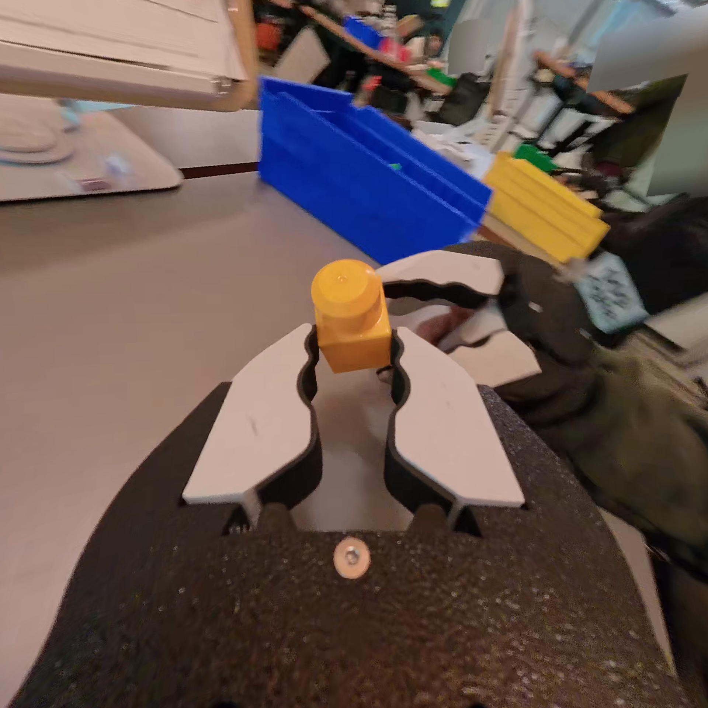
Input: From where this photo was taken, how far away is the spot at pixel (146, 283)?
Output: Somewhere near 8.9 inches.
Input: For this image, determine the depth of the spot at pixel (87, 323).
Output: 7.5 inches from the camera.
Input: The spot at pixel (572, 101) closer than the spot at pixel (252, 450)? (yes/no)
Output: No.
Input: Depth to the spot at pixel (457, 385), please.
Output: The spot at pixel (457, 385) sits about 3.6 inches away.
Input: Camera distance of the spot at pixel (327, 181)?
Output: I'd say 13.9 inches.
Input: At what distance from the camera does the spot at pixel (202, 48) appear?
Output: Close to 9.3 inches.
